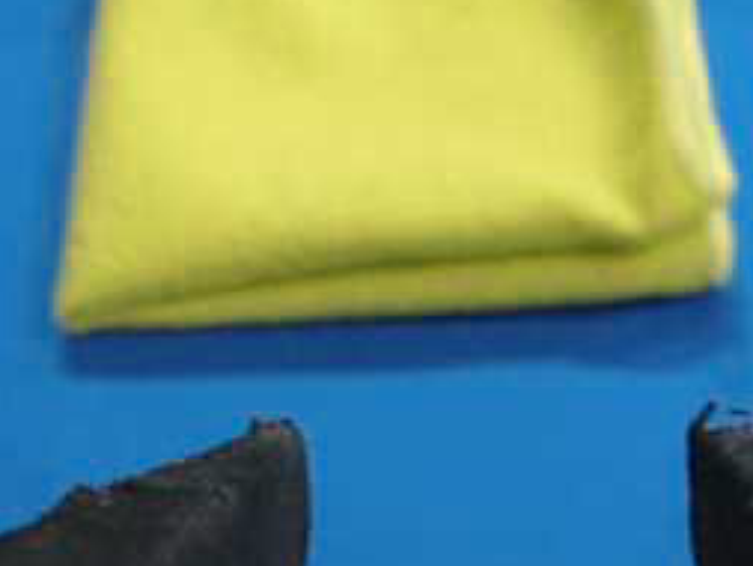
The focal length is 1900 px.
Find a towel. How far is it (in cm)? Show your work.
Location: (394, 67)
Endpoints: (88, 82), (699, 35)
Apparent size = sqrt((699 - 88)^2 + (82 - 35)^2) = 613 px
True size: about 13.8 cm
Depth = focal length * true size / apparent size = 1900 * 13.8 / 613 = 42.8 cm
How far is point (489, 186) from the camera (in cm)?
39.4
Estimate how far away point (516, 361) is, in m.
0.383
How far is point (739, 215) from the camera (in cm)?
40.8
